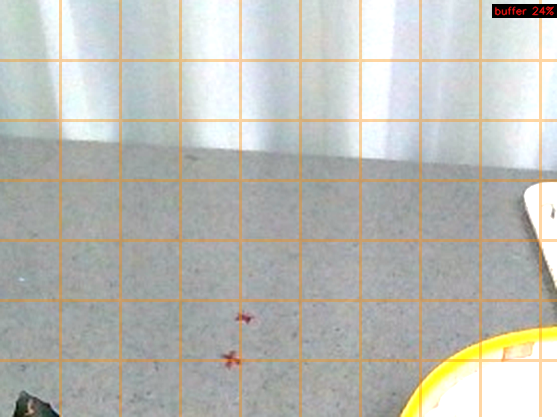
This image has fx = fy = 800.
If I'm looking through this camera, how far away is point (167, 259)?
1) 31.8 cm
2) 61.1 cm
2
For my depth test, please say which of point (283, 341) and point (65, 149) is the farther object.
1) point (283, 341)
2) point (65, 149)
2
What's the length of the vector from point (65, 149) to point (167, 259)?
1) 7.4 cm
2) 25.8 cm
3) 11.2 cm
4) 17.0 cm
2
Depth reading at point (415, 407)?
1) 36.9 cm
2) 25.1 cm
1
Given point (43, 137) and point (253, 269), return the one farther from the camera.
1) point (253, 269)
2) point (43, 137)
2
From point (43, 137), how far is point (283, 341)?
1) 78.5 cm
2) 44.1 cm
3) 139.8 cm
2
